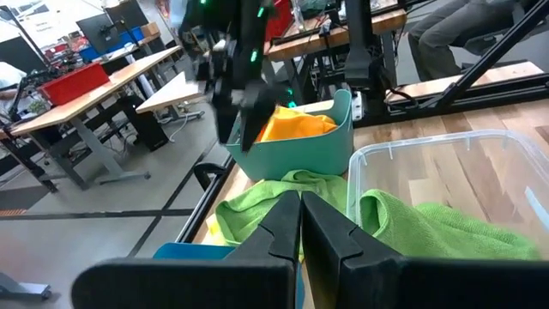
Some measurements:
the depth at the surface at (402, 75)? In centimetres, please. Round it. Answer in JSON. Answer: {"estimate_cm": 202}
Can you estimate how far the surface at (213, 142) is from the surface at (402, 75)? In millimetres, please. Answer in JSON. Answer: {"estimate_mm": 2040}
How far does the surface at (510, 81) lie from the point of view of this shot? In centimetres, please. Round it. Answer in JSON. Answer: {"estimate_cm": 60}
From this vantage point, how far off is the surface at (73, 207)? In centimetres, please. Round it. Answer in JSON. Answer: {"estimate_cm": 298}
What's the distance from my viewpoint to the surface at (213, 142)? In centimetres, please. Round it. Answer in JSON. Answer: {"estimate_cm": 315}
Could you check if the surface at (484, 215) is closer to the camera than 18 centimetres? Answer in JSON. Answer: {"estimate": false}
